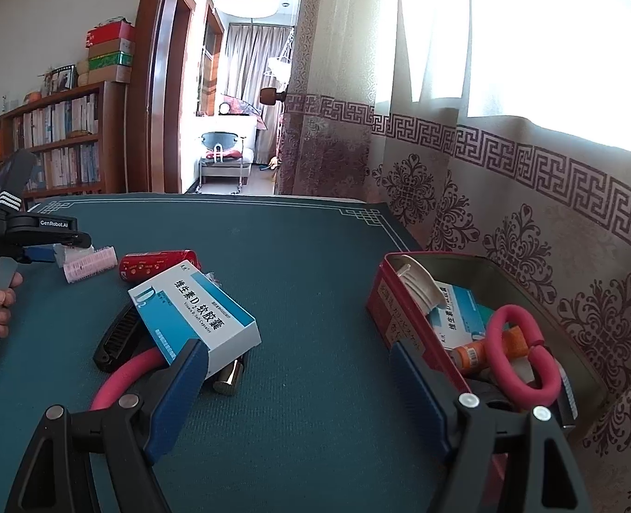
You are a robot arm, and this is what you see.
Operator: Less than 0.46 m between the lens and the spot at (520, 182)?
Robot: yes
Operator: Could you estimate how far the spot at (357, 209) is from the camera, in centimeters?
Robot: 54.7
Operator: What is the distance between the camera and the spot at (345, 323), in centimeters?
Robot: 27.2
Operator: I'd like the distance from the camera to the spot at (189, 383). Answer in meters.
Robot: 0.088
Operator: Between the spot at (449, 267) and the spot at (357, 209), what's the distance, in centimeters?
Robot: 26.4
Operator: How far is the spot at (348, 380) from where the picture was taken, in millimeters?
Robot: 213
